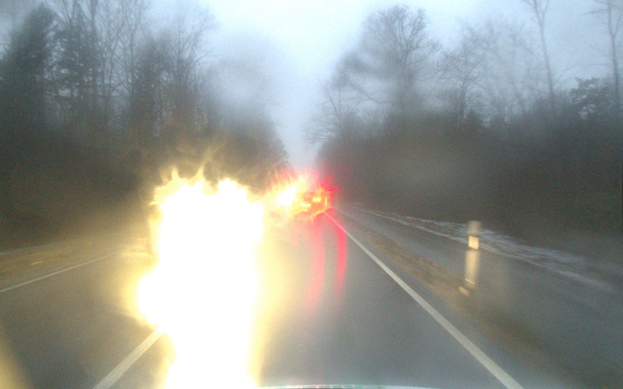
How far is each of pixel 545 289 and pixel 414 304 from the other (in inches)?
114

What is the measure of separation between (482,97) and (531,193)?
5.94 meters

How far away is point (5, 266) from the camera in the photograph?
10950 mm

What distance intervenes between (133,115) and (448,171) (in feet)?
85.5

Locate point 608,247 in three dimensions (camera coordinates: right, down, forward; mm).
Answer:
(8288, 1521, 14893)

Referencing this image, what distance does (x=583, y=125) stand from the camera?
17583mm

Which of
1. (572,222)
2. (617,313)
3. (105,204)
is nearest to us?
(617,313)

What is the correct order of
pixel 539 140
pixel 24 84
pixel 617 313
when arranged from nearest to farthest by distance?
pixel 617 313 < pixel 539 140 < pixel 24 84

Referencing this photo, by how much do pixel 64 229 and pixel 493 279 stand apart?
19250mm

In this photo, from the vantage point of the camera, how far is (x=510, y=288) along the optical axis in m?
8.21

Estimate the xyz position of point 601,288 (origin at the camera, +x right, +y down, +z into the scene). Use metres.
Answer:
(5.21, 1.70, 9.59)

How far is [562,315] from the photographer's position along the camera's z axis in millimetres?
7296

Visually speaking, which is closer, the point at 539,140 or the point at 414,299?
the point at 414,299

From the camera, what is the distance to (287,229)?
25.9 metres

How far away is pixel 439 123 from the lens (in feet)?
210

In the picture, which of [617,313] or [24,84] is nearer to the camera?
[617,313]

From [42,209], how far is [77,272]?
10.5m

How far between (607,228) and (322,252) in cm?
1369

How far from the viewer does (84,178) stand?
24.8 m

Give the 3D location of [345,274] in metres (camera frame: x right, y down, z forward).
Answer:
(0.55, 1.49, 9.83)

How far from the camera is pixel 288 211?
25947mm

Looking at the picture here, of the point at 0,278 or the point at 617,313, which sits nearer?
the point at 617,313

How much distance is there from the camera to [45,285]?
9747 millimetres
